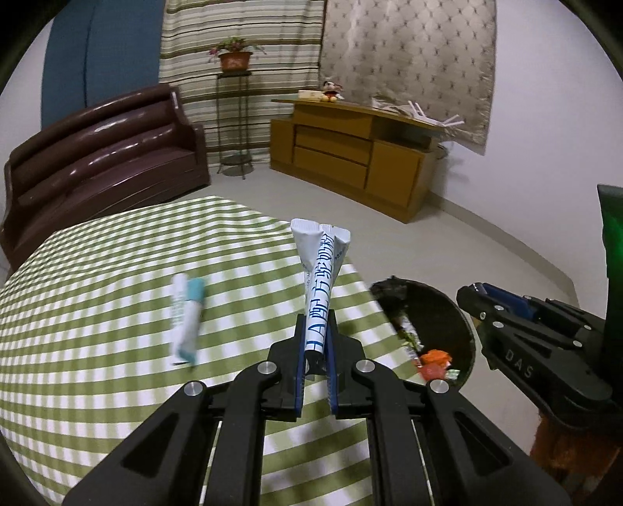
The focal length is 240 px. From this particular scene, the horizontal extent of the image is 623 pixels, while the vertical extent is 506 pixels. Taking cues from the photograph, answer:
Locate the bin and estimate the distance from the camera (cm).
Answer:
(436, 311), 38.8 cm

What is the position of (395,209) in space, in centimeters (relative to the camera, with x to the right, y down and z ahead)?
(51.6, -33.8, 145.9)

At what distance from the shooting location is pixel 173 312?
18.8 centimetres

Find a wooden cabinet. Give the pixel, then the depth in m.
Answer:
[351,156], 1.462 m

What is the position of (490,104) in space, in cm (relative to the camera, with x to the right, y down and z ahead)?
(117.5, -106.1, 100.4)

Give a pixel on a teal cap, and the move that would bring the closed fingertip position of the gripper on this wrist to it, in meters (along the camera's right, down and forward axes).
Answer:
(195, 289), offset (-0.111, -0.009, 0.072)

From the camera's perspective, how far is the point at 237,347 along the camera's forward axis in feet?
0.594

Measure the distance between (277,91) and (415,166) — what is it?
1467 millimetres

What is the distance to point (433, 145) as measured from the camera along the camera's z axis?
4.379 ft

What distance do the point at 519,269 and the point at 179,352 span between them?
1.887 meters

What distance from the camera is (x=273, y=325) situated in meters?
0.201

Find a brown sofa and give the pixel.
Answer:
(97, 156)

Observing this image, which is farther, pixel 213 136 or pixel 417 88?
pixel 213 136

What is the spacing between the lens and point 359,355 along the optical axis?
0.086 metres

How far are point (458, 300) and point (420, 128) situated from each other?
1.729m

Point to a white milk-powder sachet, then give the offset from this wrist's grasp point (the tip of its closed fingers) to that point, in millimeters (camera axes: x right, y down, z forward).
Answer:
[320,280], offset (3, -26, -12)

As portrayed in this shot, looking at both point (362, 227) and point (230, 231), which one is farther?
point (362, 227)

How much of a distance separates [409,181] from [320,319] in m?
1.405

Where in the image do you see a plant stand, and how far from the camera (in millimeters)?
(233, 74), 1353 millimeters

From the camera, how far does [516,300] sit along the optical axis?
129 millimetres

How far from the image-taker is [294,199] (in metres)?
1.596

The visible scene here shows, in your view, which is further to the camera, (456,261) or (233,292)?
(456,261)

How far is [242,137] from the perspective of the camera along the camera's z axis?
1887mm
